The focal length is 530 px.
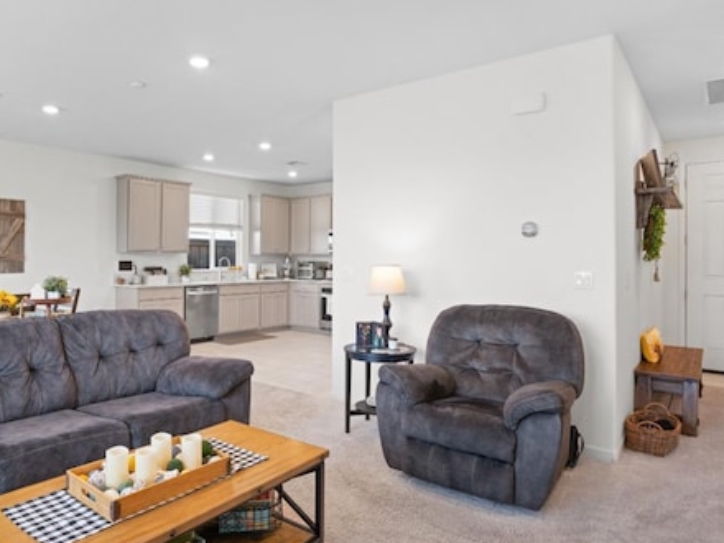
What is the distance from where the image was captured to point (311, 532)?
2246 millimetres

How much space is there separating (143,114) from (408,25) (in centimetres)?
294

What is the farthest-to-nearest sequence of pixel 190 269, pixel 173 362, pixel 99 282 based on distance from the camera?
pixel 190 269
pixel 99 282
pixel 173 362

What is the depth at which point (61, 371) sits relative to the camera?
9.37 ft

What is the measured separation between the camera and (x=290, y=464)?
2.10m

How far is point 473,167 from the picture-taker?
3935mm

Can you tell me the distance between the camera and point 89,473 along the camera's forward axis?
1840 mm

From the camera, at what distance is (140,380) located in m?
3.19

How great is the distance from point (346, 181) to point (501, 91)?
1423 millimetres

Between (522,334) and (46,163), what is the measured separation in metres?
5.86

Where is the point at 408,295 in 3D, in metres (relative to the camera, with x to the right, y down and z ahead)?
(0.36, 0.19, 4.27)

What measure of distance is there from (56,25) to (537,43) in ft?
9.79

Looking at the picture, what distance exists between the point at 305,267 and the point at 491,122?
596cm

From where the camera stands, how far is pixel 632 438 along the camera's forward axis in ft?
12.1

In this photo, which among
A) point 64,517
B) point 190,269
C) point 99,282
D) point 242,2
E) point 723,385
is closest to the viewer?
point 64,517

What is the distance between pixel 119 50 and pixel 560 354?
11.1ft

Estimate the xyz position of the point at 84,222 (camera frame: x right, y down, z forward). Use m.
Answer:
(-3.61, -0.63, 6.56)

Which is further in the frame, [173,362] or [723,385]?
[723,385]

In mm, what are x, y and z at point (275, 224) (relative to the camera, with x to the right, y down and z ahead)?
(-1552, -837, 9298)

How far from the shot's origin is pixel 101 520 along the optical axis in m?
1.60

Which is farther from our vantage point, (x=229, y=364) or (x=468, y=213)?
(x=468, y=213)

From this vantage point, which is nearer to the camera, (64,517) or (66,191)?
(64,517)

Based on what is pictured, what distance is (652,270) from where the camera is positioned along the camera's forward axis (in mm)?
5438
